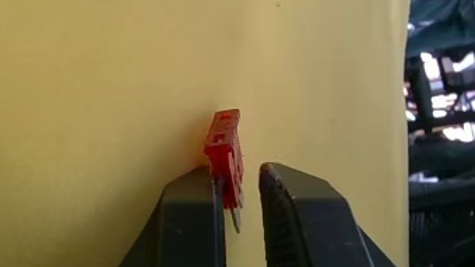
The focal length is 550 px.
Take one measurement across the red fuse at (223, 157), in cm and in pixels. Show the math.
Actual size ≈ 2.1 cm
Edges: (220, 111), (227, 209)
Apparent size = √((227 − 220)² + (209 − 111)²) = 98 px
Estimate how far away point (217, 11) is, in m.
0.124
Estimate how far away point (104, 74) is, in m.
0.089
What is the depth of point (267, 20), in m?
0.148
